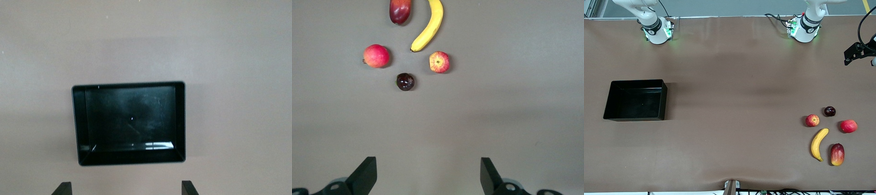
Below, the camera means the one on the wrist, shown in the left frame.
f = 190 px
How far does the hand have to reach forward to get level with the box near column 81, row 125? 0.41 metres
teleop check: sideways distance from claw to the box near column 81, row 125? left: 0.16 metres
